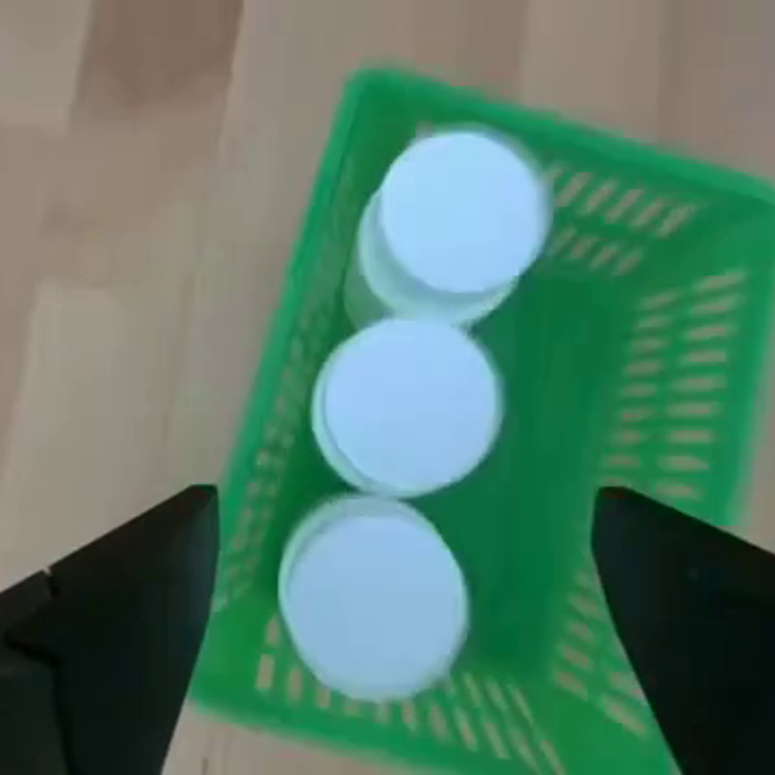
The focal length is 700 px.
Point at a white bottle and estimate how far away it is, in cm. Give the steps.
Pixel: (371, 580)
Endpoints: (325, 505), (419, 692)
Apparent size = sqrt((419 - 325)**2 + (692 - 505)**2) = 209 px
True size ~ 4.2 cm
Distance = focal length * true size / apparent size = 700 * 4.2 / 209 = 14.1 cm
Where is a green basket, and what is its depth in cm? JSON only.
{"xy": [625, 336], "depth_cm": 21.8}
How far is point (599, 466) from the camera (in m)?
0.215
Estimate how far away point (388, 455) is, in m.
0.145
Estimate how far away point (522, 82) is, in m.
0.233
